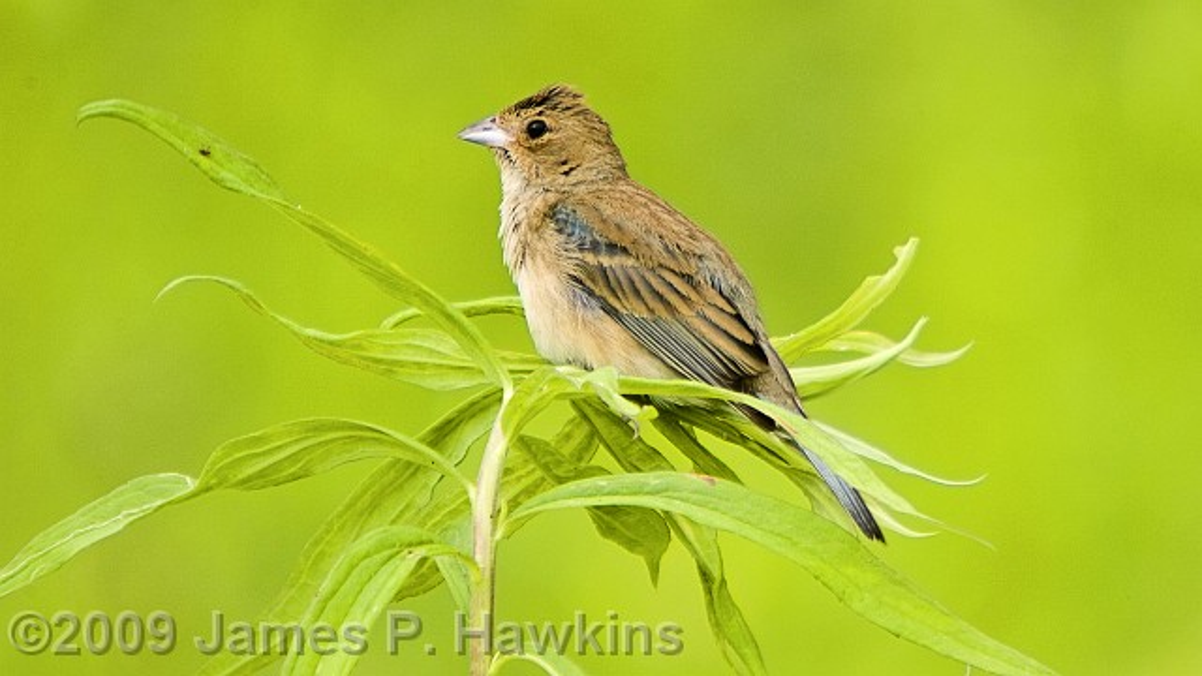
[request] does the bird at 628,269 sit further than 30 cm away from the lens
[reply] yes
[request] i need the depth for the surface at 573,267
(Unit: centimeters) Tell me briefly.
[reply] I'd estimate 70.2 cm.
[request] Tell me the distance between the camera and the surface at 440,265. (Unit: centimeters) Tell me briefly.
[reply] I'd estimate 94.0 cm.
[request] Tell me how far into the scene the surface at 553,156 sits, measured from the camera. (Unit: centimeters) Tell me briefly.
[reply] About 74.2 cm.
